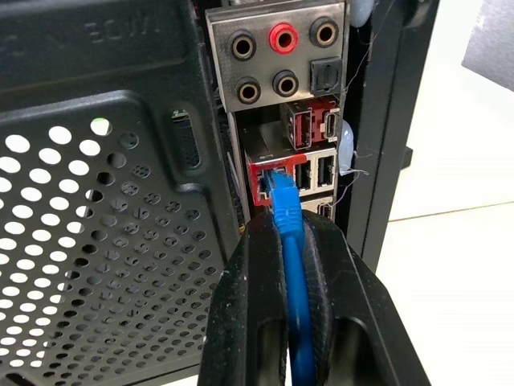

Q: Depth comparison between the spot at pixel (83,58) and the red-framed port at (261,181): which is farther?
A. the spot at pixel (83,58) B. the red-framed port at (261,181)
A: B
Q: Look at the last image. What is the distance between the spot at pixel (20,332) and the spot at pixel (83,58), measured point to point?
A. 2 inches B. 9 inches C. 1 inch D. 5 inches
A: D
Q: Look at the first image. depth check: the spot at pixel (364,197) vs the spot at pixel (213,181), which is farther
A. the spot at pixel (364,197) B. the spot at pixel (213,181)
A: A
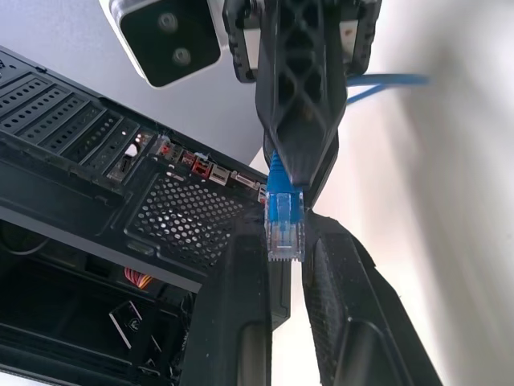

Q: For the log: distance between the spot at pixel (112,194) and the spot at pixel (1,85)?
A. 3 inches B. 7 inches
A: B
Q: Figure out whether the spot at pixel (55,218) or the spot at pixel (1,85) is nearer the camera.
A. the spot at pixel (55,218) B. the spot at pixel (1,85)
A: A
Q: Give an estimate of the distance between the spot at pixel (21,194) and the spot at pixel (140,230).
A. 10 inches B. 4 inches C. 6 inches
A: B
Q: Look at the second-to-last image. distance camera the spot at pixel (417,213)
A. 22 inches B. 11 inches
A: B
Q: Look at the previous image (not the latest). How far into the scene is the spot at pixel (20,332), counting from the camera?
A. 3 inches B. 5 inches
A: B
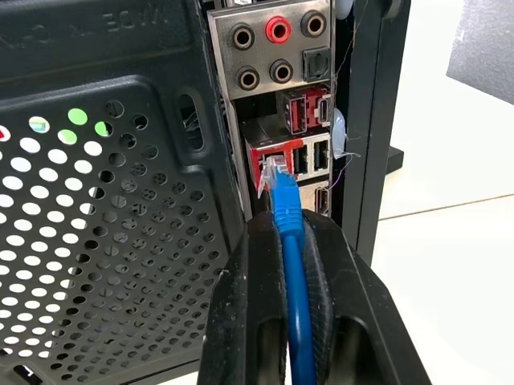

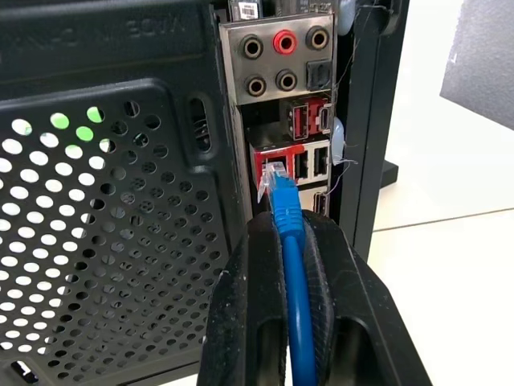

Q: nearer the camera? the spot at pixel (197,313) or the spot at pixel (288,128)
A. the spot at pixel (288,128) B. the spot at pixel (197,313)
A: A
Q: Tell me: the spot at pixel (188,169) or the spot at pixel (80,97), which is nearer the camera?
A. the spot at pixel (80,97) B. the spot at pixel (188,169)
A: A
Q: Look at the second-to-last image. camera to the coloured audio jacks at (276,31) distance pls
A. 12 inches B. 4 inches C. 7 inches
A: B
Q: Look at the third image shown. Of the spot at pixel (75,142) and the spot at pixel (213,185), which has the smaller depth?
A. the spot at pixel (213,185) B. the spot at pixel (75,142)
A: B
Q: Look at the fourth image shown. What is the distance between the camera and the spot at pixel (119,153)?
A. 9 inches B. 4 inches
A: B
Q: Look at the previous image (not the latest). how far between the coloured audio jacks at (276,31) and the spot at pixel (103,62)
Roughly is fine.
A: 2 inches
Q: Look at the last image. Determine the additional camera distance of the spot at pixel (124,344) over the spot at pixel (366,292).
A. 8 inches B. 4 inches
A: B
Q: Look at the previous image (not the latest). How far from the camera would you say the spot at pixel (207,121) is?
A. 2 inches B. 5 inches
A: B
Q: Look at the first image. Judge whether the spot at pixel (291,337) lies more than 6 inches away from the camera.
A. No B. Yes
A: A
